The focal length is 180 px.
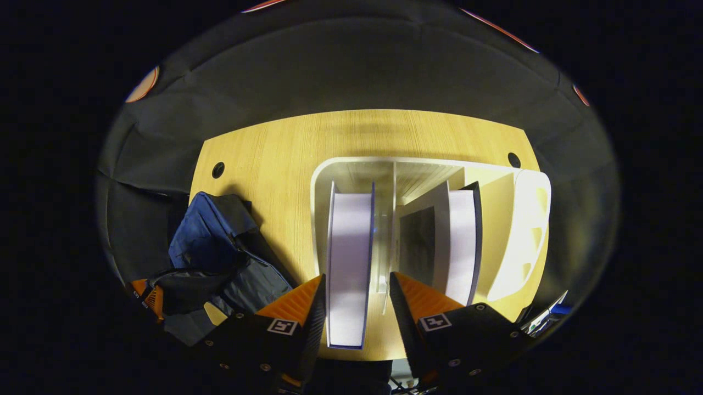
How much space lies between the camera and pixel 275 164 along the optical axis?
37.3cm

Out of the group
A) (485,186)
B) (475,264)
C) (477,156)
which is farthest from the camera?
(477,156)

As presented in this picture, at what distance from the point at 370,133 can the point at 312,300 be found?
0.364 metres

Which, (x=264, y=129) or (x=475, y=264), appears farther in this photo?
(x=264, y=129)

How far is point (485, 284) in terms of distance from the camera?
0.657ft

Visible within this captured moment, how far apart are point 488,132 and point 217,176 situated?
74.6 cm

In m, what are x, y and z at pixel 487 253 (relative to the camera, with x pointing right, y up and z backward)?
(0.218, -0.068, -0.212)

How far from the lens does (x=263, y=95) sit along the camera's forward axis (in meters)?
0.269

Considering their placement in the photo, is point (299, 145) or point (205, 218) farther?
point (299, 145)

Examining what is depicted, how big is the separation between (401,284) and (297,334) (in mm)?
86

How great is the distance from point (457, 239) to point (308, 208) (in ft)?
0.956

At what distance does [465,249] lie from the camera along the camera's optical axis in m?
0.112

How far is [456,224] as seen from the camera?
0.116 meters

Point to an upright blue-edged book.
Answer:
(349,258)

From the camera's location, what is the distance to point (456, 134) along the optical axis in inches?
12.92

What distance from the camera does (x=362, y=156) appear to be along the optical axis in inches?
13.84

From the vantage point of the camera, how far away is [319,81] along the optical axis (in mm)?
245

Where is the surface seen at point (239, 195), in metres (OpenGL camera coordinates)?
(-0.262, 0.053, -0.382)

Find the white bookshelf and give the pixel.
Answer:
(516, 230)
